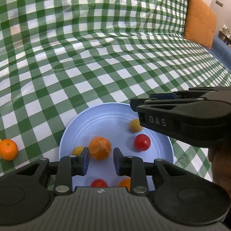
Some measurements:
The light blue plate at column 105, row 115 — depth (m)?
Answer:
0.258 m
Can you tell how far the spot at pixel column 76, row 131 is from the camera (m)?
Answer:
0.225 m
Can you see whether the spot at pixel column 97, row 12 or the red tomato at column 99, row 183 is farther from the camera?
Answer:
the spot at pixel column 97, row 12
